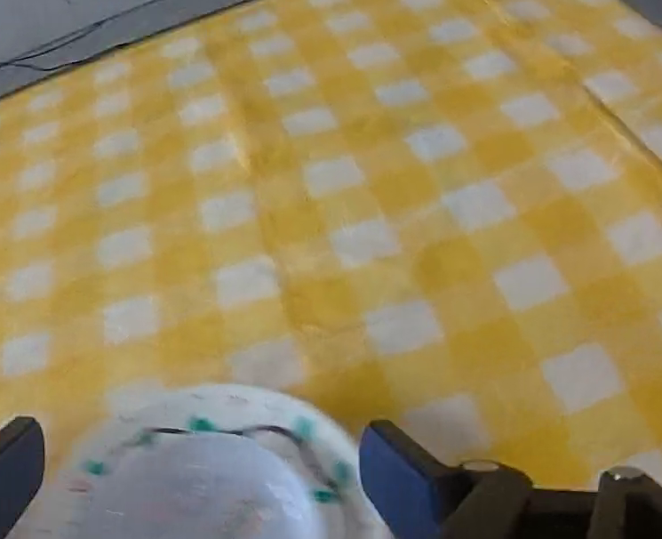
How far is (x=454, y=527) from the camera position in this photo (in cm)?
7.8

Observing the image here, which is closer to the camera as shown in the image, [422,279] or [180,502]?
[180,502]

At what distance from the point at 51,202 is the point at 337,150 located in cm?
19.7

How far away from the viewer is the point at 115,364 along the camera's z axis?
1.056 feet

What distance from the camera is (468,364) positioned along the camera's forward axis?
287 mm

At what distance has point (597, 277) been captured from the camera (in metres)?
0.303

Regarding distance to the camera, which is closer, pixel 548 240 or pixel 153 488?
pixel 153 488

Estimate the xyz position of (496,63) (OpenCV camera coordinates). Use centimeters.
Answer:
(11.6, -13.8, 43.1)

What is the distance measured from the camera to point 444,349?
295mm

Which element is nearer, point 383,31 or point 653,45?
point 653,45

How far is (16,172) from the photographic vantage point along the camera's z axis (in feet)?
1.515

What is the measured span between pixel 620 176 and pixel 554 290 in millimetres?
90

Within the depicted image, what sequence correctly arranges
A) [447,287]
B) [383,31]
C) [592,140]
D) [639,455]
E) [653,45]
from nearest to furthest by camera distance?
[639,455], [447,287], [592,140], [653,45], [383,31]

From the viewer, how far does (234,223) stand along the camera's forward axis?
1.225 ft

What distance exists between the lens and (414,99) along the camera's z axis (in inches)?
16.56

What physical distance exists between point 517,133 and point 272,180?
150 mm

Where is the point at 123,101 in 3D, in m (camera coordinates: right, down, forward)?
(-0.159, -0.132, 0.493)

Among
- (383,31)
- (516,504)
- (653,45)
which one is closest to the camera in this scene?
(516,504)

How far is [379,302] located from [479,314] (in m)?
0.048

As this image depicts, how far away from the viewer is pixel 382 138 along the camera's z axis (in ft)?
1.309

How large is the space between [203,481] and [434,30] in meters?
0.367

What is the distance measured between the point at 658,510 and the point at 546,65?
0.392 m

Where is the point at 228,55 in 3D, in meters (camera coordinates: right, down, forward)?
(-0.077, -0.169, 0.504)
